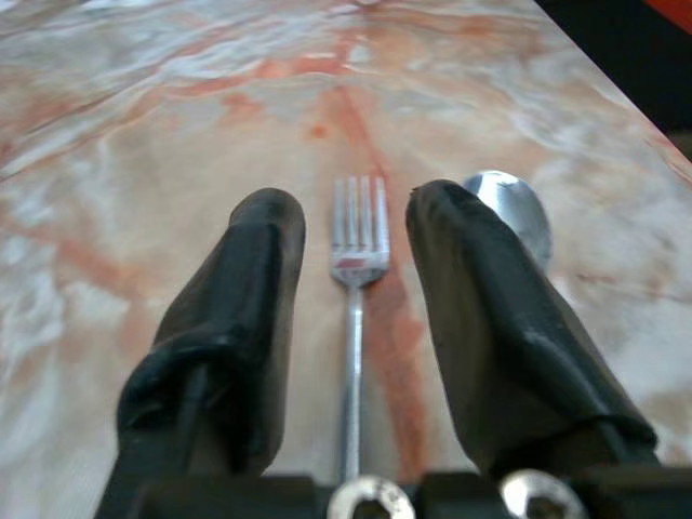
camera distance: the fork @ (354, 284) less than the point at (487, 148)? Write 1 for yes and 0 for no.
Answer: 1
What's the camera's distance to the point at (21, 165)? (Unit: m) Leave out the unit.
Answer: 0.273
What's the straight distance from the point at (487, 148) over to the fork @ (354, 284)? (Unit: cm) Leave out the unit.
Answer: 11.8
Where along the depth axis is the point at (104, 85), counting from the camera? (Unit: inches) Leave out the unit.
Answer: 13.9
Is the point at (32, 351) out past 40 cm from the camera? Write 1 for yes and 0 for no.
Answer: 0
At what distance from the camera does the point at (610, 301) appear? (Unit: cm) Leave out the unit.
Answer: 15.5
